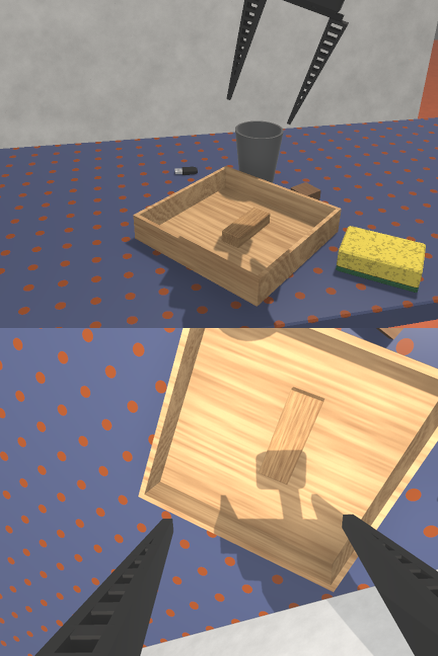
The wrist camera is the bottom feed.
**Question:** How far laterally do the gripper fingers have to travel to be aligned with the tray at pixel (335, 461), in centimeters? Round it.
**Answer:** 8 centimeters to the right.

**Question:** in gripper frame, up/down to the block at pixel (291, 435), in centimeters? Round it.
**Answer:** 1 centimeter up.

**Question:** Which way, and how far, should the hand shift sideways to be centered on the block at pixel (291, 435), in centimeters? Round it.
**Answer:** 4 centimeters to the right.

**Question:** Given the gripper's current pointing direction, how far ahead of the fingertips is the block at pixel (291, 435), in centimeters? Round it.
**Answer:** 15 centimeters.

